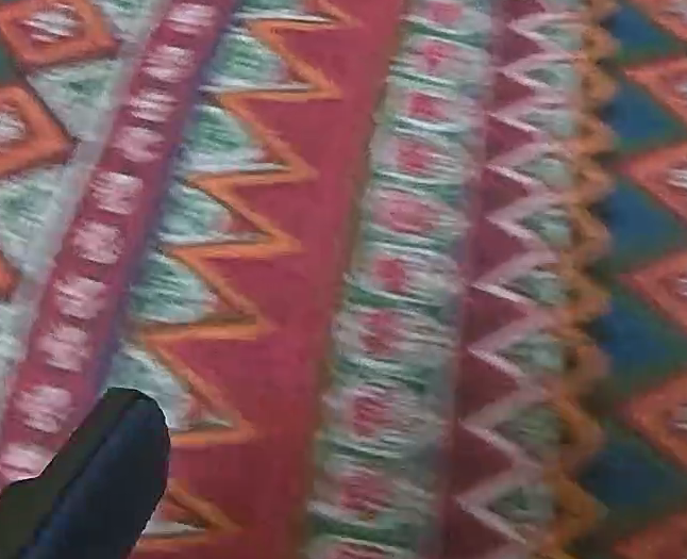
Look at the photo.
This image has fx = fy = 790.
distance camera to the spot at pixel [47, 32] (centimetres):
23
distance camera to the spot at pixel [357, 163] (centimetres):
22
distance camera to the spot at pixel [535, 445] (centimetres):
19
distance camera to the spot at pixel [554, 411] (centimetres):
20
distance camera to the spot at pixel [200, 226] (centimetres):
21
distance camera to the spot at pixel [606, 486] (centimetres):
19
